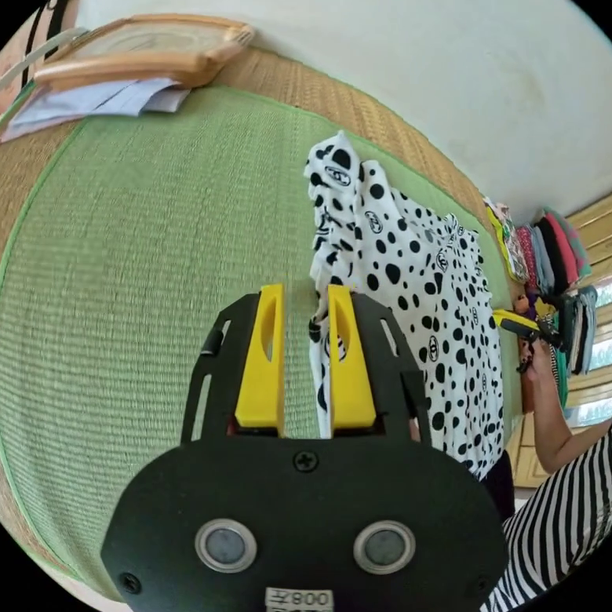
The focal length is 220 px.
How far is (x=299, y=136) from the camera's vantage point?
32.9 centimetres

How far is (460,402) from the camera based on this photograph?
34.4 cm

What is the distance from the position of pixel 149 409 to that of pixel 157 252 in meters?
0.161

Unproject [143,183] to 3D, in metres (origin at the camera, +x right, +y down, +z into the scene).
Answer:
(-0.201, -0.147, 0.201)

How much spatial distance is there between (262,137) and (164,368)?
357mm

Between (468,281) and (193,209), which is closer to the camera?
(193,209)

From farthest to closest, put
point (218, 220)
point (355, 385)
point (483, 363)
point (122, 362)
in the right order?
point (483, 363), point (218, 220), point (122, 362), point (355, 385)

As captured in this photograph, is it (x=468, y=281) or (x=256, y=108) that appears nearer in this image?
(x=256, y=108)

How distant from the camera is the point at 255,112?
0.979 feet

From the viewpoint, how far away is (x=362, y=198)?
1.060 ft

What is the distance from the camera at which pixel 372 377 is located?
7.5 centimetres

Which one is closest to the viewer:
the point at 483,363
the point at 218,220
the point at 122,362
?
the point at 122,362

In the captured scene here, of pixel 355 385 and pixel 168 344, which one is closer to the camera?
pixel 355 385

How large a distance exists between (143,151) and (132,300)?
21.1 centimetres

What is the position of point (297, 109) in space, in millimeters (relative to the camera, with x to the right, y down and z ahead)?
(-18, -405, 346)

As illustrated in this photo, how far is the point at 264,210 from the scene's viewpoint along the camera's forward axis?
0.268 m

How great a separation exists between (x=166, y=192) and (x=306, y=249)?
0.633ft

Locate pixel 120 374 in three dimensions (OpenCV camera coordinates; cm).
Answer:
(-17.8, 6.8, 16.2)

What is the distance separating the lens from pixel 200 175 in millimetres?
237

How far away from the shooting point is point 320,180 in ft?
0.957

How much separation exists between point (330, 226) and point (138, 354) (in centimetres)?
26.3

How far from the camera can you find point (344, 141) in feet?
1.044

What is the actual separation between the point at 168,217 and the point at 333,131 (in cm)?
38.4
